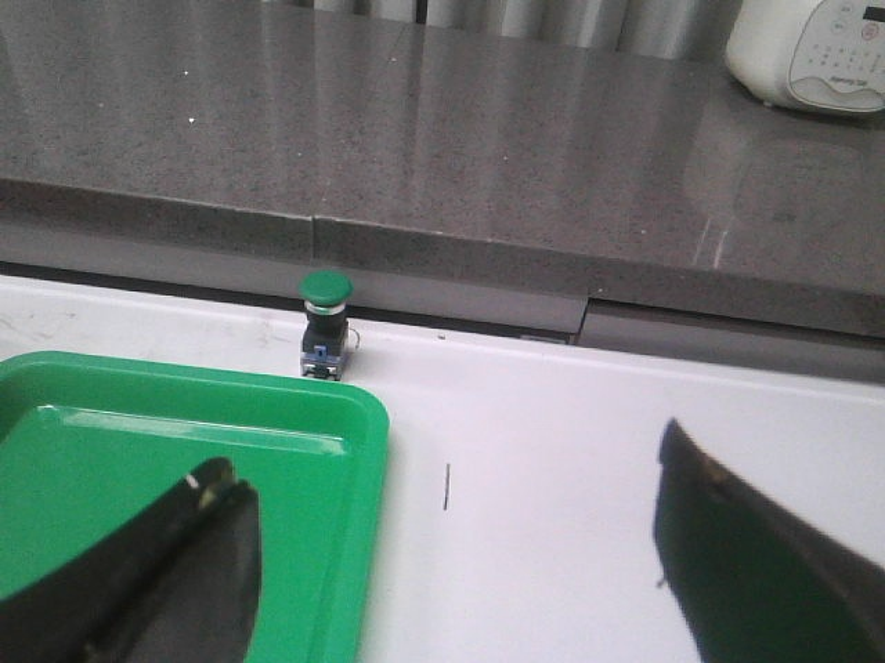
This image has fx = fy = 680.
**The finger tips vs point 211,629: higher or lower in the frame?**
Higher.

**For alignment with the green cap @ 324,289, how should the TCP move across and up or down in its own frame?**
86 millimeters to the left, then 81 millimeters down.

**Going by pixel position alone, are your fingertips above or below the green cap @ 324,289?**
Below.

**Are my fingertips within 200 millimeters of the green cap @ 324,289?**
No.

